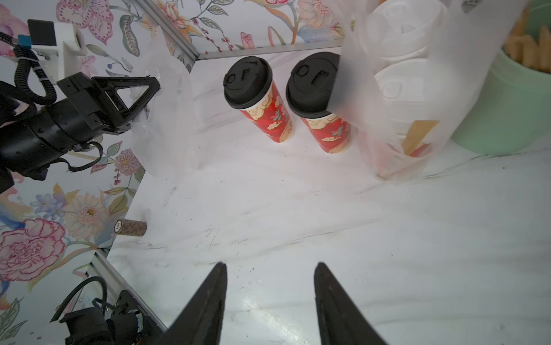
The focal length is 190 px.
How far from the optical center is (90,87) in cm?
23.9

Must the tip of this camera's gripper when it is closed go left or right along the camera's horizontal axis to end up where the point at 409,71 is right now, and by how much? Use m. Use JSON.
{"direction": "right", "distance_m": 0.141}

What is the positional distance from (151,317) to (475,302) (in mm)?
605

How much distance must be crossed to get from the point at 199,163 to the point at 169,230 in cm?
18.6

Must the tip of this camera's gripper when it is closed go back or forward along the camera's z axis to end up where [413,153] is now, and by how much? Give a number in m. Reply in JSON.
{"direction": "forward", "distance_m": 0.087}

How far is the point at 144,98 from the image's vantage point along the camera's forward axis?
0.29 metres

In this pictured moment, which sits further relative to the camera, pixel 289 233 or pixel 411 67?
pixel 289 233

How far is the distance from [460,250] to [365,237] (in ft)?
0.39

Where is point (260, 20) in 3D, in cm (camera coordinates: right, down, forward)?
(-2.5, -37.8, 54.0)

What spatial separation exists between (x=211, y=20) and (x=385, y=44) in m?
0.58

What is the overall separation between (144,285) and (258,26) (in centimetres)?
73.2

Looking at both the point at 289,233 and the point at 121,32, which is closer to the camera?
the point at 289,233

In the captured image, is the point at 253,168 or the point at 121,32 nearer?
the point at 253,168

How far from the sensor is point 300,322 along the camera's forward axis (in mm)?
324

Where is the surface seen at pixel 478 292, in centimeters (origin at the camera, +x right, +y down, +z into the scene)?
(27.2, 15.4, 25.0)

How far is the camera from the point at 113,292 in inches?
21.09

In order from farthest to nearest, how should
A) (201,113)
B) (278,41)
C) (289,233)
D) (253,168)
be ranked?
(201,113), (278,41), (253,168), (289,233)

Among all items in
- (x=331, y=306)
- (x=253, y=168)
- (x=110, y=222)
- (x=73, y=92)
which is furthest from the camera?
(x=110, y=222)

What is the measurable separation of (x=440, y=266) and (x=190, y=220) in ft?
1.65

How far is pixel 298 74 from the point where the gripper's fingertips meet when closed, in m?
0.23

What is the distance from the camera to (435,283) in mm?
269

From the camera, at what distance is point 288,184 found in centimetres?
41.3

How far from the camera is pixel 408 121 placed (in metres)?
0.19

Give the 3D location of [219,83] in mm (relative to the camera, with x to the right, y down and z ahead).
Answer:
(-163, -248, 628)

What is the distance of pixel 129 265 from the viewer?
547mm

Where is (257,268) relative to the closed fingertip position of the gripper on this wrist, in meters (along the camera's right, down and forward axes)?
(-0.024, 0.141, 0.290)

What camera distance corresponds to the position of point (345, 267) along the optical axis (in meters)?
0.32
